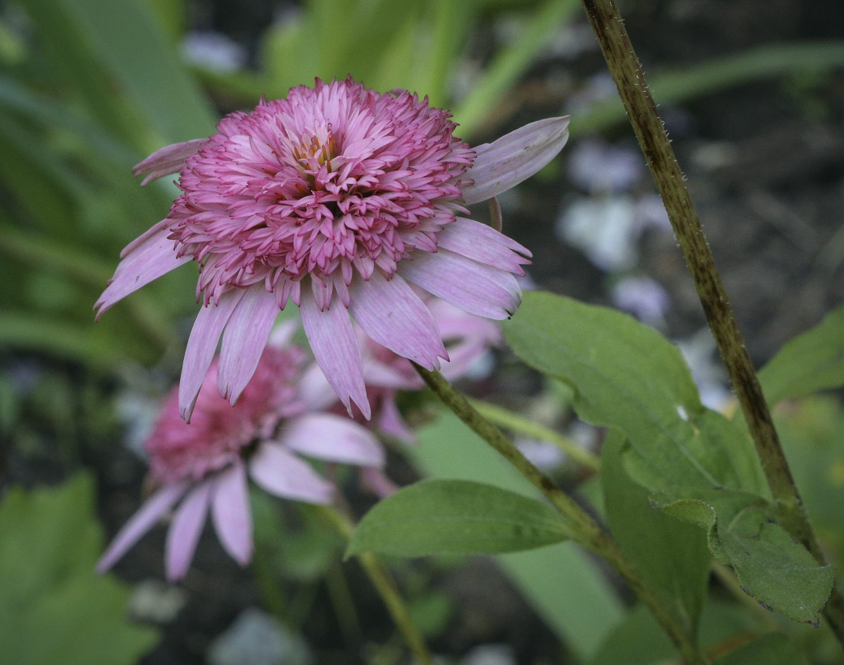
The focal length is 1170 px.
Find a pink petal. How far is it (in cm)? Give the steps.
Location: (204, 348)
Edge pixels: (179, 413), (228, 291)
Size in the image = √((228 - 179)² + (413 - 291)²) = 131 px
Actual size ≈ 2.1 cm
Depth = focal length × actual size / size in the image = 1170 × 2.1 / 131 = 18.8 cm
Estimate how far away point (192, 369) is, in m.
0.183
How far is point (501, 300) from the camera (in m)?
0.178
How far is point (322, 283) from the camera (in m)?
0.182
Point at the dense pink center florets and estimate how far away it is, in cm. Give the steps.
Location: (318, 187)
Edge pixels: (171, 228), (468, 147)
Size in the image = √((468 - 171)² + (228 - 147)²) = 308 px
Actual size ≈ 4.9 cm
Depth = focal length × actual size / size in the image = 1170 × 4.9 / 308 = 18.6 cm
